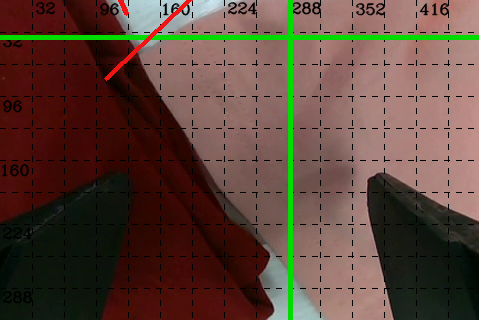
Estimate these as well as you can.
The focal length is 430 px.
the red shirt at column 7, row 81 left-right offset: Left 8.0 cm.
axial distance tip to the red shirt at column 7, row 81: 2.2 cm.
